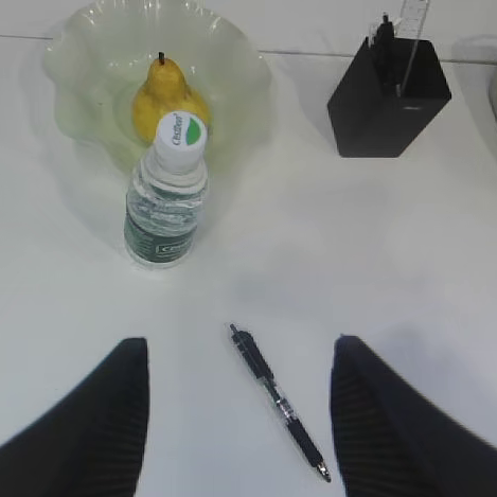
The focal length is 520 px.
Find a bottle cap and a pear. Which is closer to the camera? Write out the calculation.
Bottle cap: pixel (182, 132), depth ≈ 32.3 cm
Pear: pixel (163, 94), depth ≈ 46.4 cm
Compare the depths: 32.3 < 46.4
Closer to the camera: bottle cap
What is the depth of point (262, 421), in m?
0.431
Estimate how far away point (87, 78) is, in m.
0.516
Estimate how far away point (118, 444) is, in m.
0.093
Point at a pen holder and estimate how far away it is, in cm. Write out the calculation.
Pixel: (375, 122)
Endpoints: (331, 97), (448, 99)
Size in pixels = √((448 - 331)² + (99 - 97)²) = 117 px
Actual size ≈ 12.5 cm
Distance from the camera = focal length · actual size / size in pixels = 520 · 12.5 / 117 = 55.6 cm
